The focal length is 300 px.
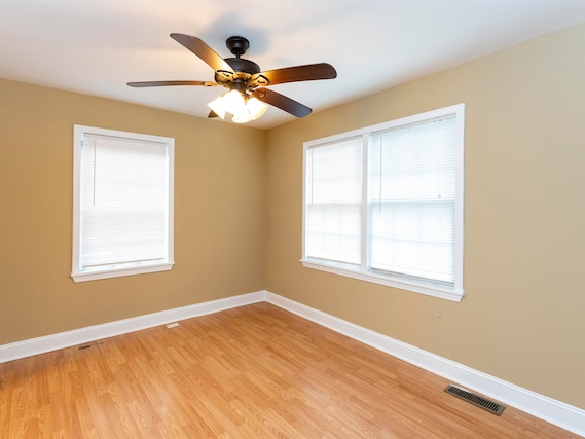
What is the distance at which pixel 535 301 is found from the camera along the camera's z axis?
215cm

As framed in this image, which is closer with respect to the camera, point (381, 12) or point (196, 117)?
point (381, 12)

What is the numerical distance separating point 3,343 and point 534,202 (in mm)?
4685

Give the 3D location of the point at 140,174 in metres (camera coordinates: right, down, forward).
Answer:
(-1.83, -0.54, 3.60)

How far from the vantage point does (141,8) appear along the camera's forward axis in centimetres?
182

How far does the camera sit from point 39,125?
9.75 feet

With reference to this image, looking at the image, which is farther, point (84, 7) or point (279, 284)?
point (279, 284)

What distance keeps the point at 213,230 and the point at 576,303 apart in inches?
147

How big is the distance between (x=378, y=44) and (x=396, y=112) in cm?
87

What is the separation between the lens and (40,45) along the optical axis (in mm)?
2256

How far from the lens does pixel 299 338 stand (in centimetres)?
336

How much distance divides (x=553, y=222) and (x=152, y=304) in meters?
4.01

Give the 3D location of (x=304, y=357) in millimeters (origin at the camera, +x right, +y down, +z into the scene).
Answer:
(120, 1353, 2953)

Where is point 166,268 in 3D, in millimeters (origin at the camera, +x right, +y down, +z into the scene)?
(-1597, 624, 3788)

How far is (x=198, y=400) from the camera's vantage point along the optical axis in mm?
2286

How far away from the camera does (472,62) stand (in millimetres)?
2454

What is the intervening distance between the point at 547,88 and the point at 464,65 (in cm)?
65

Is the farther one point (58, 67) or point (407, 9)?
point (58, 67)

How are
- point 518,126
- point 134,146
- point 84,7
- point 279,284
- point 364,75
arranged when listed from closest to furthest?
1. point 84,7
2. point 518,126
3. point 364,75
4. point 134,146
5. point 279,284

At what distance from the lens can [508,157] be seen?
2.27 metres

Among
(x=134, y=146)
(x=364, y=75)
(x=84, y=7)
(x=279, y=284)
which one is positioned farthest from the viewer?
(x=279, y=284)

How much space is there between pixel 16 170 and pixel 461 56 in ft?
13.4

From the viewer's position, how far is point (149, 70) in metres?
2.65
